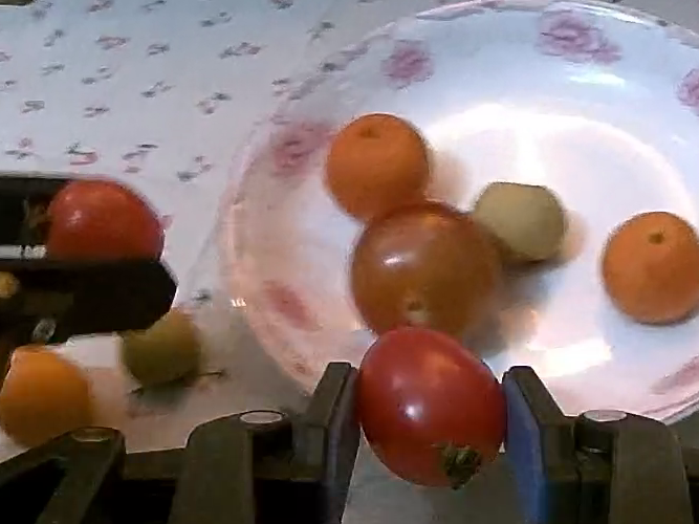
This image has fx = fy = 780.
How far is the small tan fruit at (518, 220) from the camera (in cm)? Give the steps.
True span ~ 2.2 cm
Edge pixels: (513, 260), (524, 185)
Span in the image = sqrt((524 - 513)**2 + (260 - 185)**2) = 76 px
Depth = focal length * true span / span in the image = 780 * 2.2 / 76 = 22.6 cm
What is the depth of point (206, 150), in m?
0.304
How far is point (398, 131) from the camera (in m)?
0.246
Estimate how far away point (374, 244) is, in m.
0.210
